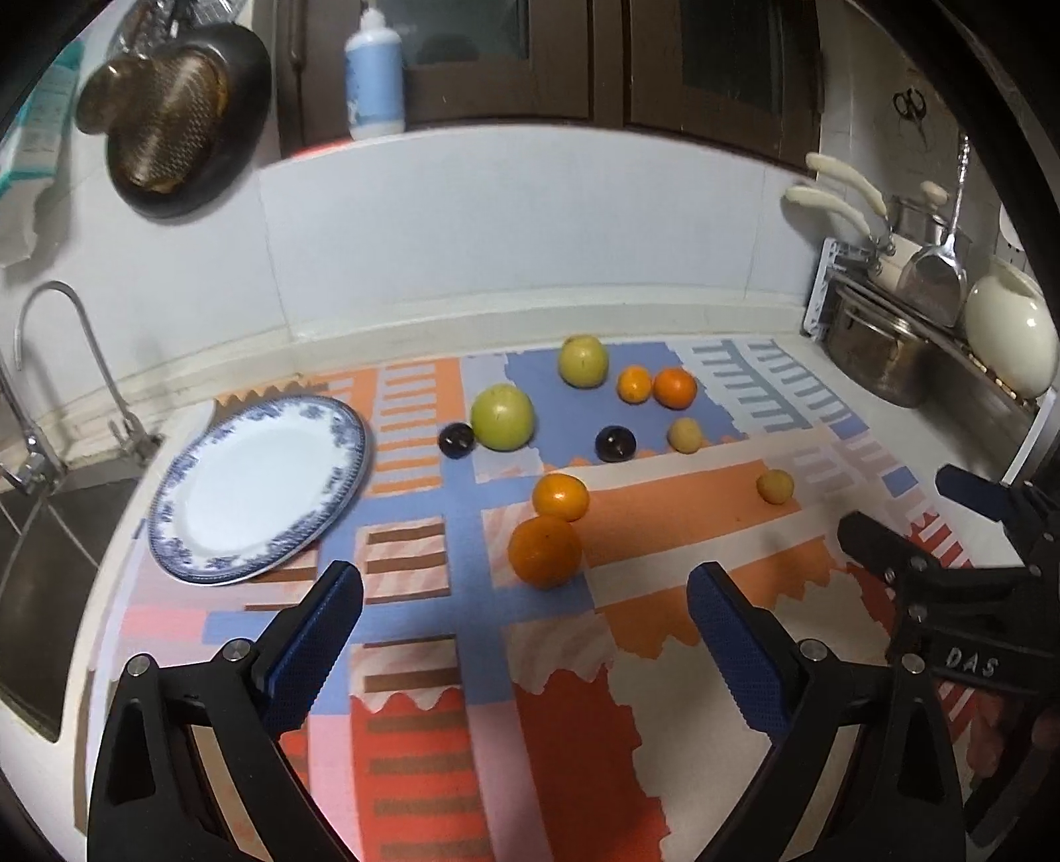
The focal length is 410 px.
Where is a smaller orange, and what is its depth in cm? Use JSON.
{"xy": [560, 496], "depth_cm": 25.0}
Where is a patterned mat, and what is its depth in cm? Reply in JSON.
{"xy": [662, 523], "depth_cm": 25.8}
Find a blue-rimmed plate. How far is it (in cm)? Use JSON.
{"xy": [259, 480], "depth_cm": 28.7}
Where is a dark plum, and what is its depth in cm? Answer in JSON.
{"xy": [458, 439], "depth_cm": 30.0}
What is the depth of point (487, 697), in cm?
17.6
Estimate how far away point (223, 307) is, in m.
0.35
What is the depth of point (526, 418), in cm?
30.1
